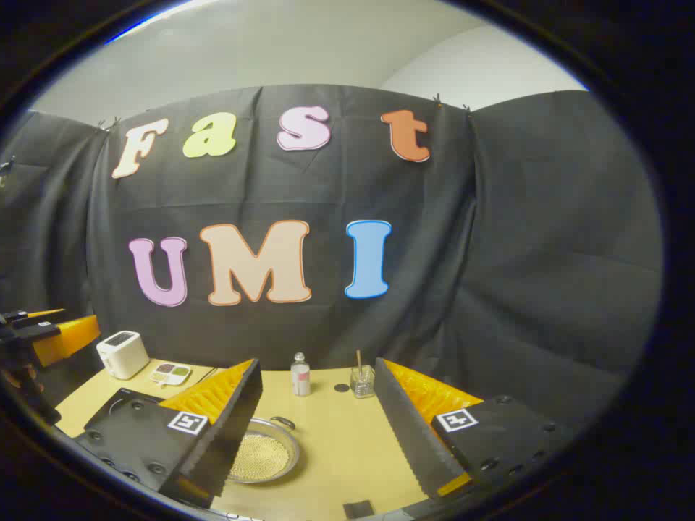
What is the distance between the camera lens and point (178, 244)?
63.1 centimetres

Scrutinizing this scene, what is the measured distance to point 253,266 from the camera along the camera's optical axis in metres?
0.71

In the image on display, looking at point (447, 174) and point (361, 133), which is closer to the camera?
point (361, 133)

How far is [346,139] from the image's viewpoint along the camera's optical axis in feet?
2.37

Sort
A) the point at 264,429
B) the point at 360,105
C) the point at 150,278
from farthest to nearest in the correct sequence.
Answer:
the point at 360,105 > the point at 150,278 > the point at 264,429

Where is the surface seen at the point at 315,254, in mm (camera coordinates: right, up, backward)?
(-105, 23, -753)

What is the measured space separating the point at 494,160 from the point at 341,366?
1143 mm

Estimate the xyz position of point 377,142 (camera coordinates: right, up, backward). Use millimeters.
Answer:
(124, 491, -748)

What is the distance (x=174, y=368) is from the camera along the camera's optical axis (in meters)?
0.64

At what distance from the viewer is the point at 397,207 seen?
0.80 m

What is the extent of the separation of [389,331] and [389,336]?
0.04 m

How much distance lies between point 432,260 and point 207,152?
93.1cm

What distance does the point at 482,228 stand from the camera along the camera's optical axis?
0.81 metres

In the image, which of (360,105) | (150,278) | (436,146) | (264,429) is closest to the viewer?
(264,429)

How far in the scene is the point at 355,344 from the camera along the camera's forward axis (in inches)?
32.95

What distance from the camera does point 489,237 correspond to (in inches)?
30.28

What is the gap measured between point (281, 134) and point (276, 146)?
0.182 ft

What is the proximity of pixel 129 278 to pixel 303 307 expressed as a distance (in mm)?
716

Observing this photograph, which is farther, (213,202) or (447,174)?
(447,174)

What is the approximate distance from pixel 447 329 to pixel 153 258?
47.67 inches

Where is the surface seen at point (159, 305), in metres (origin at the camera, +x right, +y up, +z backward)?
(-0.699, -0.189, -0.644)

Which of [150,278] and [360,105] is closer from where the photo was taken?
[150,278]

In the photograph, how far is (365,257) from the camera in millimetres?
794
